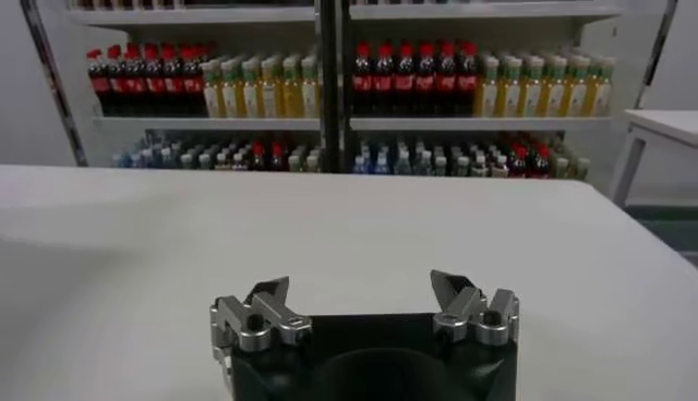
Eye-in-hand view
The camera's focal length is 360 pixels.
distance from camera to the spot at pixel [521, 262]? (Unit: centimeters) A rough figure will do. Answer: About 38 cm
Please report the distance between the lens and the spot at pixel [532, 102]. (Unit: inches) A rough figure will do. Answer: About 48 in
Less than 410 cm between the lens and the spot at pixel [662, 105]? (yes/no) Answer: Yes
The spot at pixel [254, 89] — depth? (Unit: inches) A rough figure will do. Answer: About 50 in
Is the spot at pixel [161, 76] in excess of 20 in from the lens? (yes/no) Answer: Yes
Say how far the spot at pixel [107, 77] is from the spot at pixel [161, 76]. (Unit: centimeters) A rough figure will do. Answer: About 21 cm
